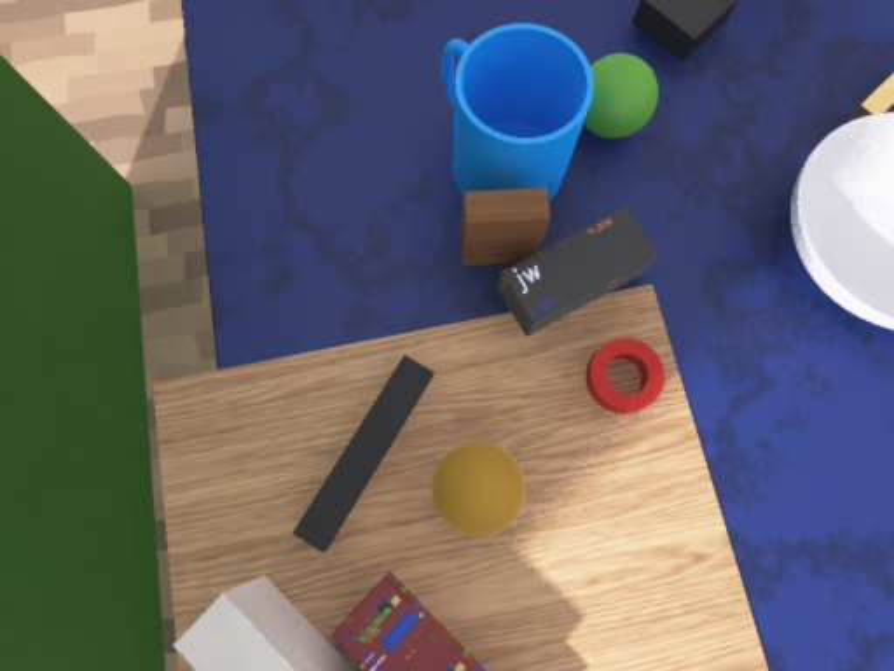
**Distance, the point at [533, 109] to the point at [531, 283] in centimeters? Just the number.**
16.1

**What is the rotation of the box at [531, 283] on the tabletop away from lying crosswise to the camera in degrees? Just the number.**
29

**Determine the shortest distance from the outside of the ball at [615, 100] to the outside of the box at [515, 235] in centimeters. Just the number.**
9.9

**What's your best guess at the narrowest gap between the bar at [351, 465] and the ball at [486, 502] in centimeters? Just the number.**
4.3

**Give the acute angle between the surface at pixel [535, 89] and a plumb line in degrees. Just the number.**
0

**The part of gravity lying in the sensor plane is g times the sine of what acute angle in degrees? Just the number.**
14

